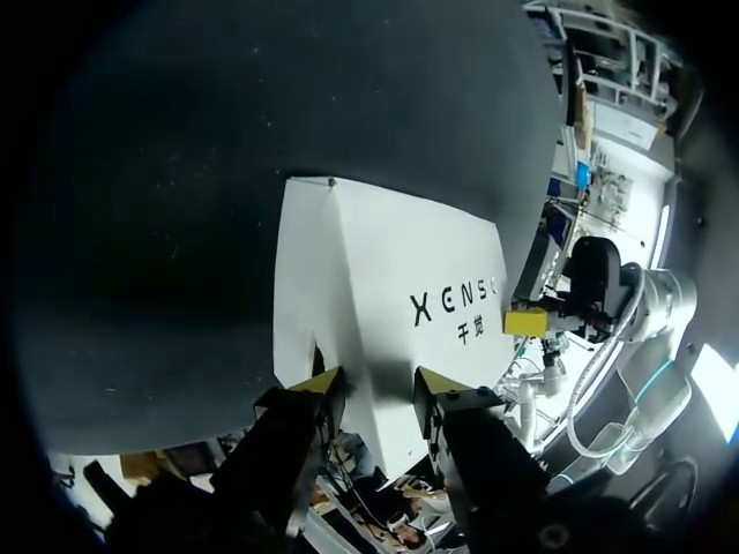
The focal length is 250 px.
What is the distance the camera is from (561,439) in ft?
9.213

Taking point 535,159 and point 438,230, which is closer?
point 438,230

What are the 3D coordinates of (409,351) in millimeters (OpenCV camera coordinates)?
(14, 32, 115)

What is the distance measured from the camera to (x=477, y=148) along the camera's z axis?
0.216 meters

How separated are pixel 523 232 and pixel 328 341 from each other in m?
0.515

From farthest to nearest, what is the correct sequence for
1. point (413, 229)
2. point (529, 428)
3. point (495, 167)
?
1. point (529, 428)
2. point (495, 167)
3. point (413, 229)

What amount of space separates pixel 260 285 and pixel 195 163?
0.258 ft

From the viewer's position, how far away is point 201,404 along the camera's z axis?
124mm

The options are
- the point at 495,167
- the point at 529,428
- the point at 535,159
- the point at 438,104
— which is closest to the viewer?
the point at 438,104

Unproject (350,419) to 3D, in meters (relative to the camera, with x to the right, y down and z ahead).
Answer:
(-0.015, 0.069, 0.111)

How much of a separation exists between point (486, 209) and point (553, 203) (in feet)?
13.139

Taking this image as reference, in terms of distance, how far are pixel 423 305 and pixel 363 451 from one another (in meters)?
1.910

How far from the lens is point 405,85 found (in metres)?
0.129

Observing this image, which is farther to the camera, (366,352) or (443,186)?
(443,186)

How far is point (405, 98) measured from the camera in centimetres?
13.5

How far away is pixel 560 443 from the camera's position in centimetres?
278.6

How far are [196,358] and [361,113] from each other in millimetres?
181

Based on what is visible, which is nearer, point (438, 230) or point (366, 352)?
point (366, 352)

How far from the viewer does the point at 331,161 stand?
126 millimetres

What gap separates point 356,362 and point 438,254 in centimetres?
7.9

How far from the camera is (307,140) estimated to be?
11.0cm

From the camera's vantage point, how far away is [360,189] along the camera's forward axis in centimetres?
10.6

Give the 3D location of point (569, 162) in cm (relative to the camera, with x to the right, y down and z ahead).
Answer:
(128.1, -83.2, 110.3)
